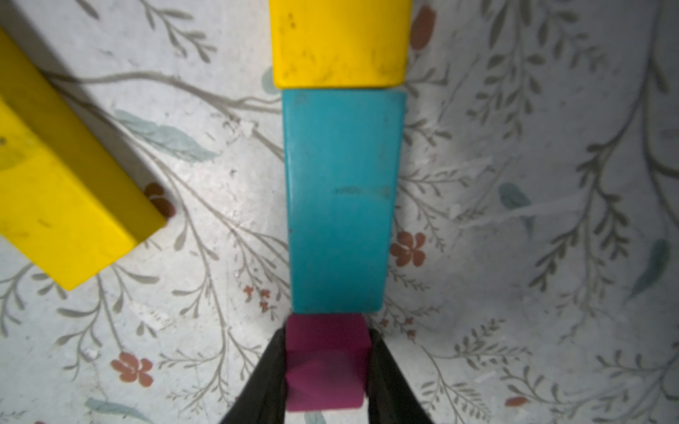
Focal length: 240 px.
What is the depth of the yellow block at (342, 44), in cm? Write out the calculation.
Real span ~ 2.9 cm
Edge pixels: (272, 44), (408, 44)
Span in the image = 408 - 272 = 136 px
Depth = focal length * real span / span in the image = 240 * 2.9 / 136 = 5.1 cm
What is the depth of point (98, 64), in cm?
6.3
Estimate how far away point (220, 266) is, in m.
0.085
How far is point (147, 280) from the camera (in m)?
0.086
